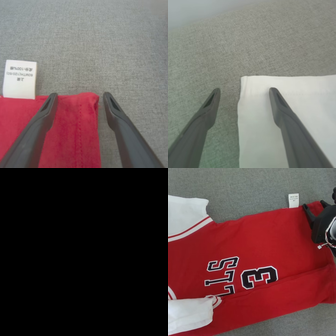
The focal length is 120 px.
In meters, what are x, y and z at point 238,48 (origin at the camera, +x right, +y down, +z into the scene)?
(-0.014, -0.039, 0.131)

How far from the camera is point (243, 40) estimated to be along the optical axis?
135 mm

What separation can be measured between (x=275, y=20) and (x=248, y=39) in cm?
4.7

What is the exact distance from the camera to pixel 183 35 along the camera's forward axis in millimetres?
136

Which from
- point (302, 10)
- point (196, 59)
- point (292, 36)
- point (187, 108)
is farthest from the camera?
point (302, 10)

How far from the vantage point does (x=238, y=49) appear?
130mm

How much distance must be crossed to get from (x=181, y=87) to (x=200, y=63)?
3.0cm

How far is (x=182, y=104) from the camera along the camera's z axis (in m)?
0.102

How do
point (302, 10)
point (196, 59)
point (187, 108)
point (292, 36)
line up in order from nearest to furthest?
point (187, 108)
point (196, 59)
point (292, 36)
point (302, 10)

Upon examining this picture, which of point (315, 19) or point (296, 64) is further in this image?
point (315, 19)

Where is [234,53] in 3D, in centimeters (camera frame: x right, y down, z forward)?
(-1.8, -3.3, 12.7)

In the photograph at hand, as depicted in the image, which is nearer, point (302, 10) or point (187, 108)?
point (187, 108)

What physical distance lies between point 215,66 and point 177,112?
56 mm

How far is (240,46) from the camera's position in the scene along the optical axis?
0.432 feet

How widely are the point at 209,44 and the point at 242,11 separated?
6.8cm

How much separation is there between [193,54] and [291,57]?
10.5 centimetres

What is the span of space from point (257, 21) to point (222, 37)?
4.9 centimetres

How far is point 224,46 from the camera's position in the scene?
0.430 ft

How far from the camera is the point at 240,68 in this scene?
12.0 centimetres

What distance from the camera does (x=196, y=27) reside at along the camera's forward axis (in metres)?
0.142

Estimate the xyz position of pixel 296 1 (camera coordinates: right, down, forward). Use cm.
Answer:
(6.4, -11.7, 17.4)

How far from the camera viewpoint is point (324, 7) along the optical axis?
0.170 meters

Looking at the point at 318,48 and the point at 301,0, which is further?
the point at 301,0
